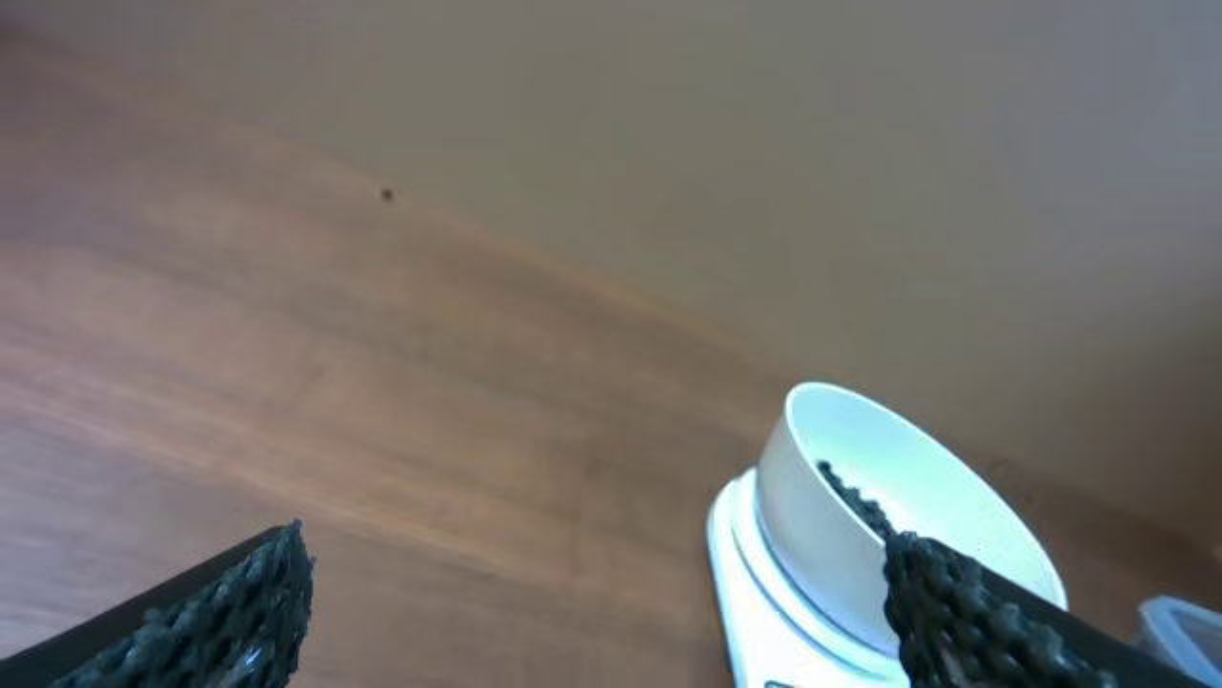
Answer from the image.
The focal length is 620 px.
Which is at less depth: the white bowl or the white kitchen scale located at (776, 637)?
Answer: The white kitchen scale.
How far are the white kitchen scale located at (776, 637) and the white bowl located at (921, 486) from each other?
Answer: 161 mm.
